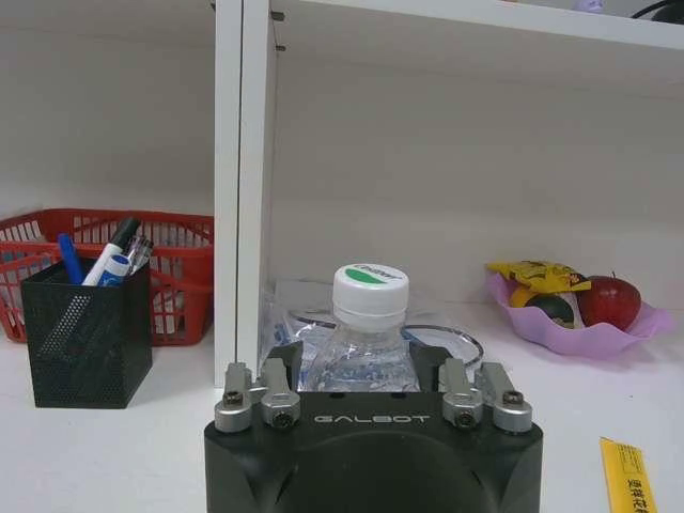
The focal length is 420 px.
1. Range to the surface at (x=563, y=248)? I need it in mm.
649
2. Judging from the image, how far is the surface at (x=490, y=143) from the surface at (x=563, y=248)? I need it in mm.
210
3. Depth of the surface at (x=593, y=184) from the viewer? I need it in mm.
623
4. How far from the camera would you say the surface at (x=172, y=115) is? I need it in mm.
535
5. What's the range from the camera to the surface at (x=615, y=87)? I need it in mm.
537
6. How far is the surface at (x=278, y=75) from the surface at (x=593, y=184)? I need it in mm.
484
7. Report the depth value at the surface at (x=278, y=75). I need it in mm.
532
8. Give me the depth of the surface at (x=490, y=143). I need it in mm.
588
